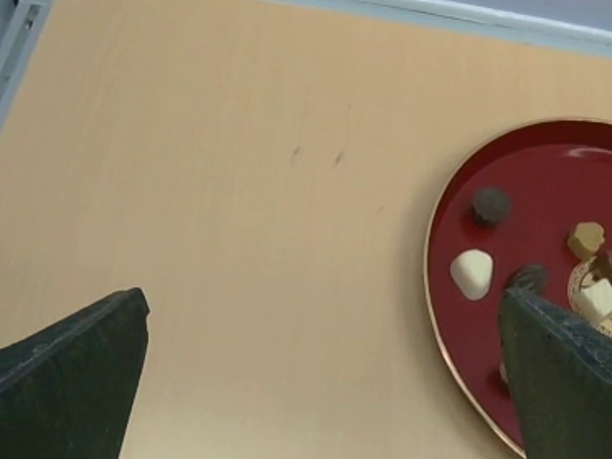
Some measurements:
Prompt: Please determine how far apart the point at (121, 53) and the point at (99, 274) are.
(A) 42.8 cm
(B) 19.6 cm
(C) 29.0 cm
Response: (B)

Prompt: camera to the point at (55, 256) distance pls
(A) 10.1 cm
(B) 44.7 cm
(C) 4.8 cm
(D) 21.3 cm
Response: (B)

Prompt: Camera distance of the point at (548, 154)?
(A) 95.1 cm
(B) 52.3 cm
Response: (B)

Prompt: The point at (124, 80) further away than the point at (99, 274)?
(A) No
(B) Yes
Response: (B)

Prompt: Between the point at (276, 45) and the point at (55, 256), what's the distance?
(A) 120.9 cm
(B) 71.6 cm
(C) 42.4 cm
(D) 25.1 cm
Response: (D)

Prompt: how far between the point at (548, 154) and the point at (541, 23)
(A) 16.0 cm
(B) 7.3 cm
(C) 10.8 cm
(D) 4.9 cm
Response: (A)

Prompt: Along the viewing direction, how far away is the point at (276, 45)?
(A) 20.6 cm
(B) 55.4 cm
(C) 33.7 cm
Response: (B)

